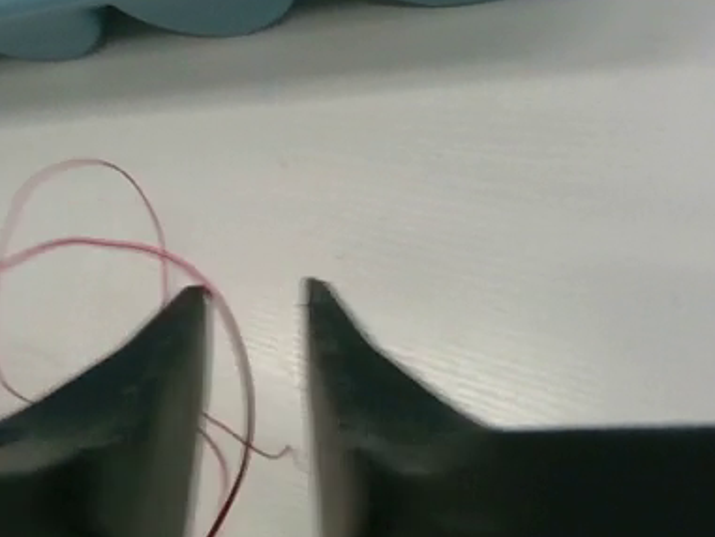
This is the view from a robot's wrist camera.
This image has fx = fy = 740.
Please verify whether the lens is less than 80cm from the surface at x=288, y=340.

Yes

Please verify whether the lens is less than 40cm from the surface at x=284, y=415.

Yes

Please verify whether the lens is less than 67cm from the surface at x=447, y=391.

Yes

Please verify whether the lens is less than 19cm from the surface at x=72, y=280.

No

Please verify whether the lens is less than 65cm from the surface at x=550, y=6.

Yes

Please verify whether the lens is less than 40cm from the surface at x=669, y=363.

Yes

